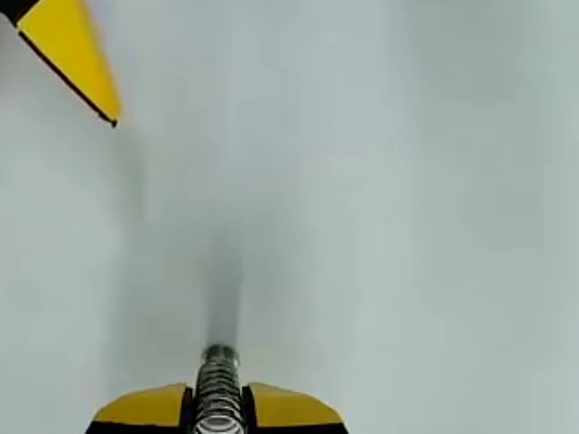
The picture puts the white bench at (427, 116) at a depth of 8in.
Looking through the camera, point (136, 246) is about 6in away.
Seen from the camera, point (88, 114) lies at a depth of 6in.
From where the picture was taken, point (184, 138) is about 7in away.
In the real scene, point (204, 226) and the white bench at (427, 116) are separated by 5in, point to point.
